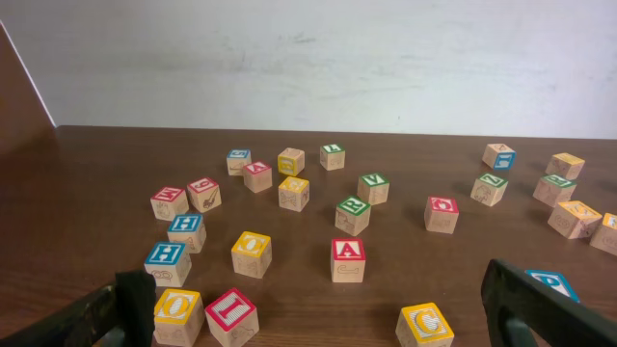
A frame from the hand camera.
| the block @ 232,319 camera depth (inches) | 9.4 |
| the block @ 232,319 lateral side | left |
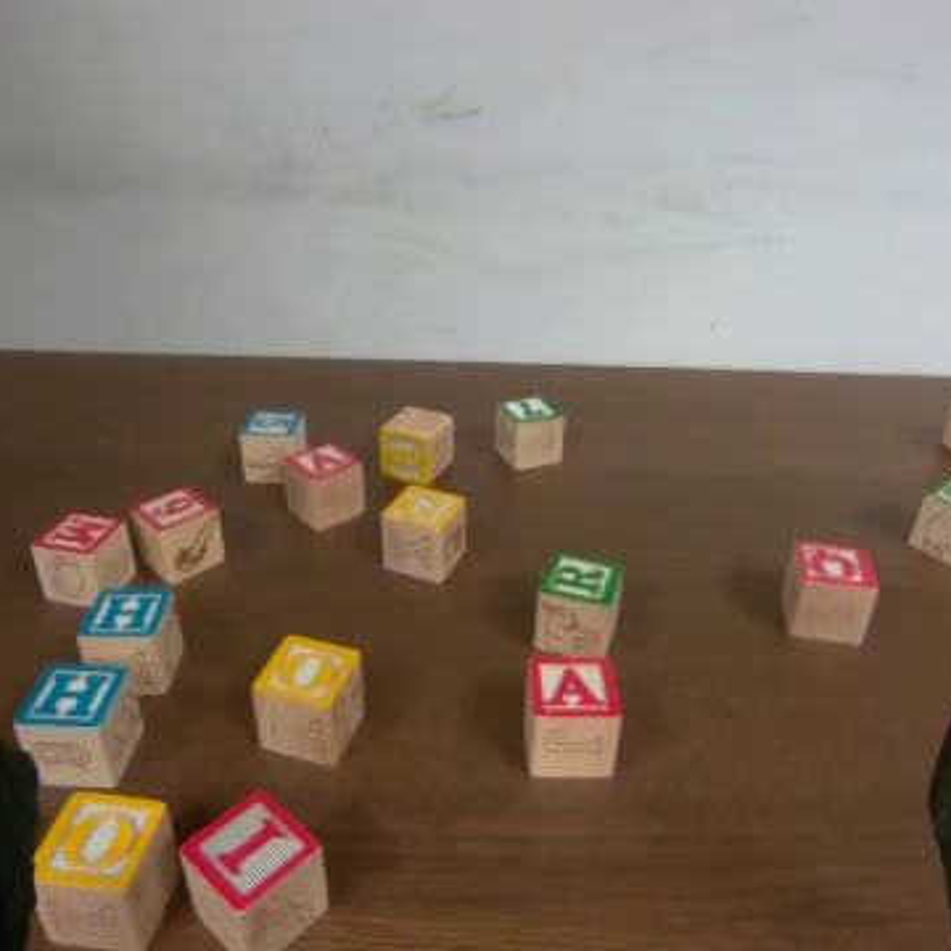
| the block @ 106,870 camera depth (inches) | 9.3 |
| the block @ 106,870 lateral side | left |
